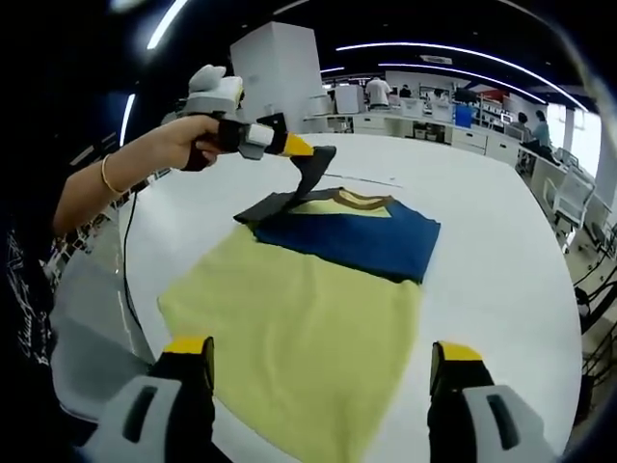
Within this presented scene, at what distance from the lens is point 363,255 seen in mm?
278

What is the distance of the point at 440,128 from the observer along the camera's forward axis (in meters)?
3.340

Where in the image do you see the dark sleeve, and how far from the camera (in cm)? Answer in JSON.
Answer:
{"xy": [316, 166], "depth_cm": 25.9}

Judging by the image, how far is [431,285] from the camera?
8.87 inches

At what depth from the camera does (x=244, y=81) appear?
2422 mm

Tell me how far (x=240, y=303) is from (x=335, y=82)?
6.494 m

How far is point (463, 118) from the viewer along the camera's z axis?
4.590ft

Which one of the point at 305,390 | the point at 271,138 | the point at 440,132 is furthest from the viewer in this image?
the point at 440,132

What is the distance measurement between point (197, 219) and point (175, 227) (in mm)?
76

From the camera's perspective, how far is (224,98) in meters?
0.168

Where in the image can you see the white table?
[501, 222]

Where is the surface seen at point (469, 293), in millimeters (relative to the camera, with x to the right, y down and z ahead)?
(193, 60, 201)

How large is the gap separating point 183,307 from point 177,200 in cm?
57.8

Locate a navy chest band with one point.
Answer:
(362, 241)

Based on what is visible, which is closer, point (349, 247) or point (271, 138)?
point (271, 138)

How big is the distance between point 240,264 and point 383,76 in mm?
6324

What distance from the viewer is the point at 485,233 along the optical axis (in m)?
0.272

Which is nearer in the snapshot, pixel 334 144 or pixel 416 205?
pixel 416 205

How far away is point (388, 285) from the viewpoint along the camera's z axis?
0.780 ft

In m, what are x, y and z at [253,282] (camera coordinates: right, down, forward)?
(-0.091, 0.051, 0.276)
